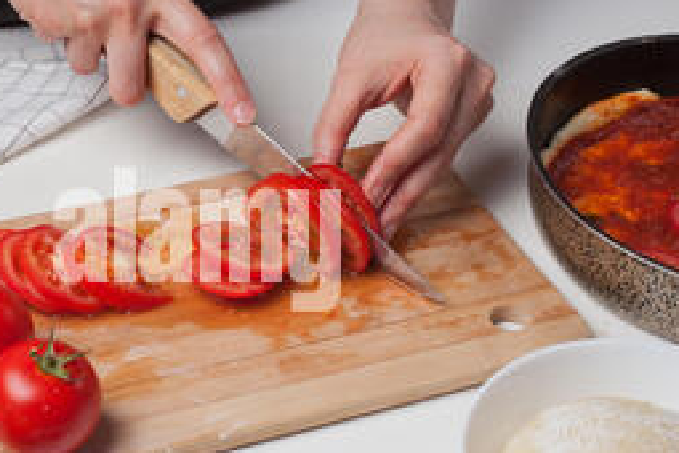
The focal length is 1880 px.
Does a 50 mm opening suffice to grasp the kitchen knife seen at x=246, y=142 across its width? Yes or no? yes
